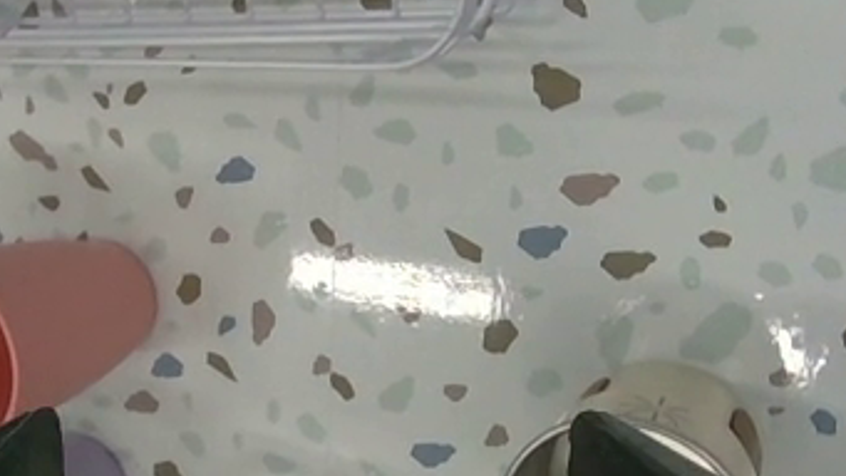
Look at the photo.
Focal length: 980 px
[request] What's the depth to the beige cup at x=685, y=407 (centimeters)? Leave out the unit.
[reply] 31
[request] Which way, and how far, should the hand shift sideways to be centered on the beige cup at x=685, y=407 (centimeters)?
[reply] right: 12
